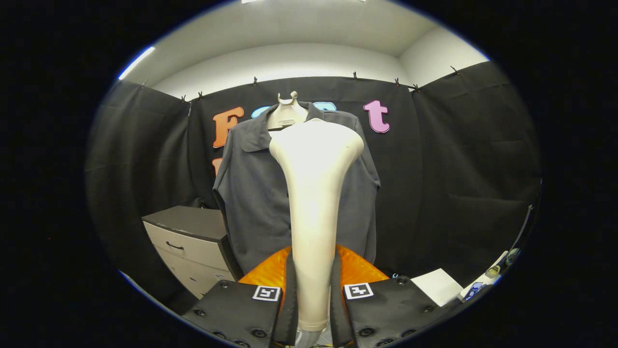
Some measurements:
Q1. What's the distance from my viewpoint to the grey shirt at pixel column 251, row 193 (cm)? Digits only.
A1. 41.3

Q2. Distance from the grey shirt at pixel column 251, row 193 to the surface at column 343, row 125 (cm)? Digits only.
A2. 33.5

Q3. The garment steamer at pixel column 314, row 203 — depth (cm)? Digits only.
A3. 11.9

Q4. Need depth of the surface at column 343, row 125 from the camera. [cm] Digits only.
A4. 41.2

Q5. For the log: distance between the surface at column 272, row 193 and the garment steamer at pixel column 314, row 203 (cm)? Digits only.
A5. 31.1

